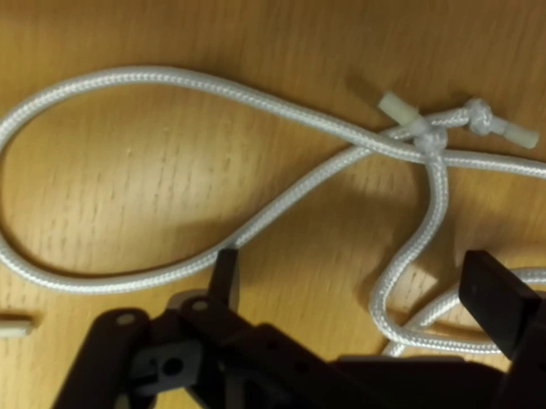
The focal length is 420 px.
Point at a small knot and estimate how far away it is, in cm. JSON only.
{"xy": [479, 109], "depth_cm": 15.1}
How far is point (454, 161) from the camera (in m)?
0.16
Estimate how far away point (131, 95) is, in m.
0.15
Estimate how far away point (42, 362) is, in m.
0.17
